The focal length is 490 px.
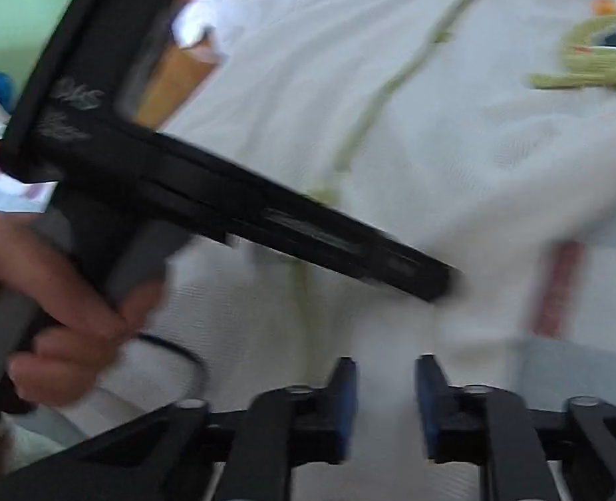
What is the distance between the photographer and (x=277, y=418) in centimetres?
8.6

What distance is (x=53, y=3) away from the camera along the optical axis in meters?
0.99

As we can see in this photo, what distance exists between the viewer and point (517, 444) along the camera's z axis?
0.07 meters

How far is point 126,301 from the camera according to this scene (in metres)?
0.16

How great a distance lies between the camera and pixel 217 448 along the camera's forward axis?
0.286 ft

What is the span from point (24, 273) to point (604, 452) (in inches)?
6.45

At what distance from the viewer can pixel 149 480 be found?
65 mm

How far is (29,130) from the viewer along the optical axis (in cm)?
13.0

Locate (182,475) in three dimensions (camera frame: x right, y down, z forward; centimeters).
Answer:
(-2.1, 3.6, 7.3)

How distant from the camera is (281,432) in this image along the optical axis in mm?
81

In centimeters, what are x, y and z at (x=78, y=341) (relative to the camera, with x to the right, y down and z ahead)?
(-8.3, 3.1, 16.2)

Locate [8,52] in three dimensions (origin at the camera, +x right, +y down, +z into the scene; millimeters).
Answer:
(-726, -461, 957)

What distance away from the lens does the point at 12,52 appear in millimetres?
964

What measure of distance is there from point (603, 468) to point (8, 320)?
18.1 cm
